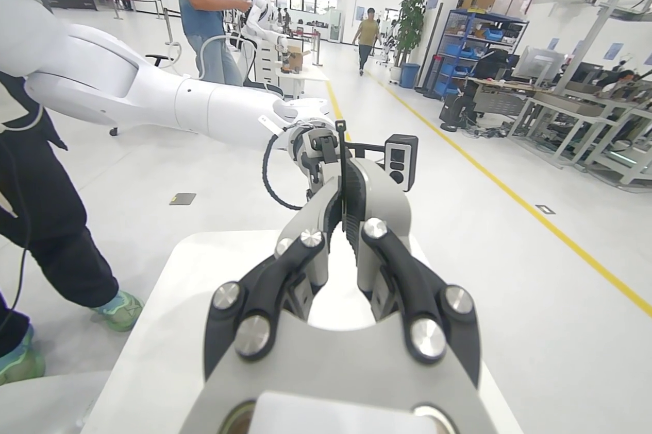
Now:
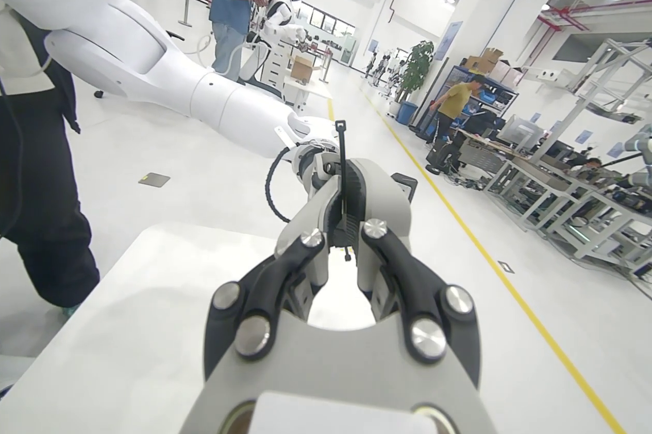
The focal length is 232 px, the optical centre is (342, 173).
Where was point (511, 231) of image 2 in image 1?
[545, 172]
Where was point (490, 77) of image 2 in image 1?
[493, 12]
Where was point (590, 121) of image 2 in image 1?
[619, 30]
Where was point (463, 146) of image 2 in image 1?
[476, 95]
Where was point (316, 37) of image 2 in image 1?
[300, 21]
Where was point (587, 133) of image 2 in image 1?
[617, 45]
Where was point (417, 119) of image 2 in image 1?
[422, 79]
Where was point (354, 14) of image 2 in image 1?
out of view
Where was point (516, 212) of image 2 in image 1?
[547, 151]
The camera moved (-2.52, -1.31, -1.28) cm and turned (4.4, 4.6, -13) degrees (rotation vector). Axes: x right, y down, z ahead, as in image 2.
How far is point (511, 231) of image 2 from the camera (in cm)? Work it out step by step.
In image 1: (545, 172)
Lens distortion: small
Without the rotation = (545, 172) rotated by (-4.4, -4.6, 13) degrees = (510, 231)
Parallax in x = 510 - 511 = -1 px, too small to triangulate
Depth by eye ≈ 285.3 cm
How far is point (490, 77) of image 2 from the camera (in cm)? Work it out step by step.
In image 1: (493, 12)
Lens distortion: small
Without the rotation = (493, 12) rotated by (-4.4, -4.6, 13) degrees = (489, 76)
Parallax in x = 489 - 490 = -1 px, too small to triangulate
Depth by eye ≈ 429.2 cm
